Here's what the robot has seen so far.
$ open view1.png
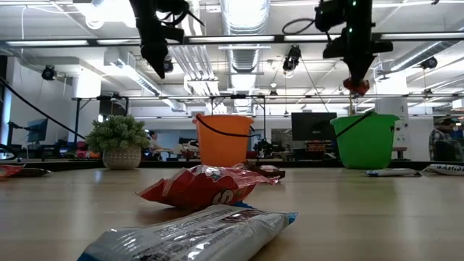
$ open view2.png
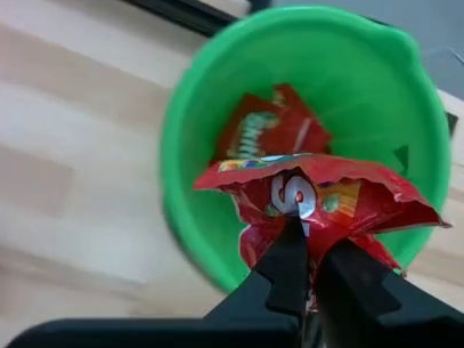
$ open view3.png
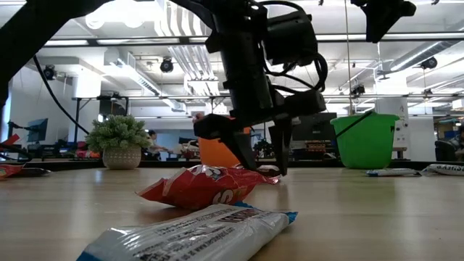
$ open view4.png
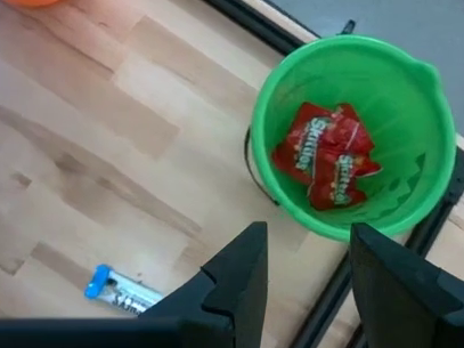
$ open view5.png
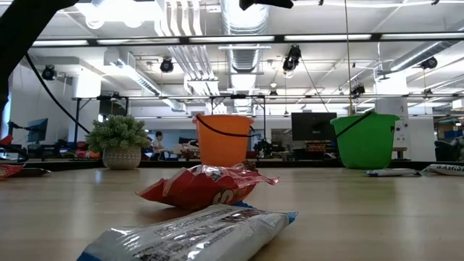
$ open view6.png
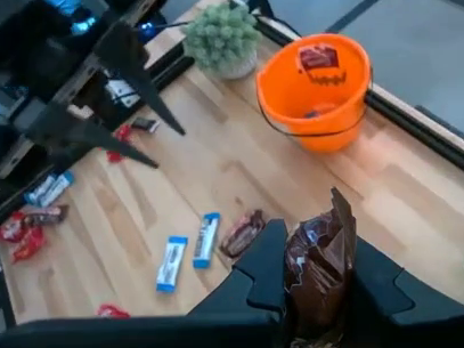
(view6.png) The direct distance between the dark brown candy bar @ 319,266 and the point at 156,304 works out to 55.4 centimeters.
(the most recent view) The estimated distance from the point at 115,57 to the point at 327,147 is 36.5 centimeters.
